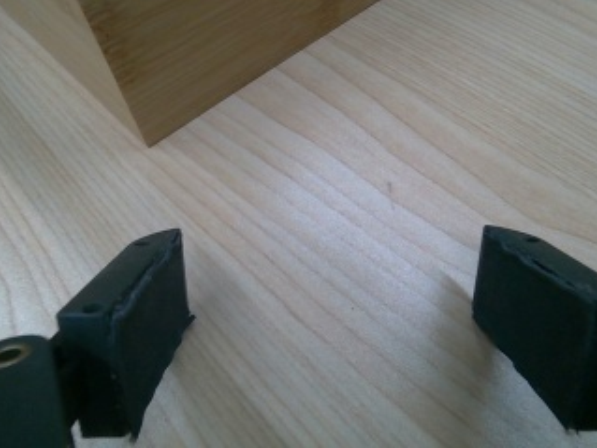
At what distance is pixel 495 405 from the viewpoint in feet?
0.300

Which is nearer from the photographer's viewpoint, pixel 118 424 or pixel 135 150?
pixel 118 424

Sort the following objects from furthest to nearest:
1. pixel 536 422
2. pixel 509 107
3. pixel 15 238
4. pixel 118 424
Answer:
1. pixel 509 107
2. pixel 15 238
3. pixel 536 422
4. pixel 118 424

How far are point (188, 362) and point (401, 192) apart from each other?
75mm

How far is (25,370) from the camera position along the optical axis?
0.173 ft

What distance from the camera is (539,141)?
5.13 inches

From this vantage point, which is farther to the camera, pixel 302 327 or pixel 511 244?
pixel 302 327

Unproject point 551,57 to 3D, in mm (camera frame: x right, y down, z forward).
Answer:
(94, -62, 151)

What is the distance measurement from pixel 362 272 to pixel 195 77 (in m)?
0.077

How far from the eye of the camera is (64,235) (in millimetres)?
113

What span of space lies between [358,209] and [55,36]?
0.107 m

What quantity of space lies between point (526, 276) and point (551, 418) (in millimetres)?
42

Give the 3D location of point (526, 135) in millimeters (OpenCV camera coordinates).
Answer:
(74, -29, 131)

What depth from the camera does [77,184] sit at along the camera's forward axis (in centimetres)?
12.1

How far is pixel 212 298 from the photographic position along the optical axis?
0.104 m

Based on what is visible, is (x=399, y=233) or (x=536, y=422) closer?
(x=536, y=422)

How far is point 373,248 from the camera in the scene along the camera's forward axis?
111 millimetres

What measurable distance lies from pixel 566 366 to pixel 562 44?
141 millimetres

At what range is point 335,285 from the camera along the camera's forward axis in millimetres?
106

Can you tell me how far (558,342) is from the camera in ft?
0.214

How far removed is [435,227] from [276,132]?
0.058 m

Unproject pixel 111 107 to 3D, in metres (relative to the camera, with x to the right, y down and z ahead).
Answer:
(-0.060, -0.037, 0.130)

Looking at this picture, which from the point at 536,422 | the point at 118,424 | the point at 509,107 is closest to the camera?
the point at 118,424
